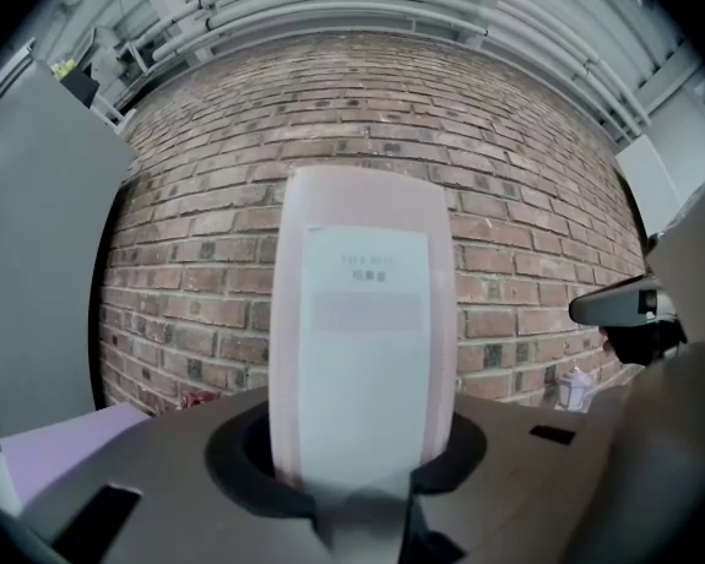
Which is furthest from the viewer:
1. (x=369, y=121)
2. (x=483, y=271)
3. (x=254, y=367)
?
(x=369, y=121)

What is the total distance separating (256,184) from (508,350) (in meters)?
0.59

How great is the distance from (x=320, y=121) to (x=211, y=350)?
0.55m

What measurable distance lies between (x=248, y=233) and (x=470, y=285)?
41.4 centimetres

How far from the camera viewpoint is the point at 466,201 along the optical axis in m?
0.32

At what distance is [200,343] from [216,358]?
0.152 ft

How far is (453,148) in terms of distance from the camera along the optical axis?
1.135ft

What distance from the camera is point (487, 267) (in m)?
0.30

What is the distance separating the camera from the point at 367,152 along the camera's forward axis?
0.34 metres

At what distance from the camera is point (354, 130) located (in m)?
0.35

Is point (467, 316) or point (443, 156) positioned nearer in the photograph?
point (467, 316)

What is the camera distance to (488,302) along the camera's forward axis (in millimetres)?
287

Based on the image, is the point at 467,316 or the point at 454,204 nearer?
the point at 467,316

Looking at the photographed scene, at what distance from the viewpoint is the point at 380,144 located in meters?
0.35

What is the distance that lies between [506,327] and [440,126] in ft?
1.59

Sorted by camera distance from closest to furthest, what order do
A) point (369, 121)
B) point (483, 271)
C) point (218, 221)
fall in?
point (483, 271)
point (218, 221)
point (369, 121)

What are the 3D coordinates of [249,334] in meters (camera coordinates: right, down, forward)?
(-0.176, 0.088, 0.285)

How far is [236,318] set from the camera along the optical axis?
29.0cm

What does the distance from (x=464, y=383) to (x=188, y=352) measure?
1.699ft

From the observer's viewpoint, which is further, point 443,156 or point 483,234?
point 443,156

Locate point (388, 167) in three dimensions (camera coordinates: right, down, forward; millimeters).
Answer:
(71, -230, 335)

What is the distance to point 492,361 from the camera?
0.27m

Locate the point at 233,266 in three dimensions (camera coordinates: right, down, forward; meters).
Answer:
(-0.219, -0.029, 0.306)
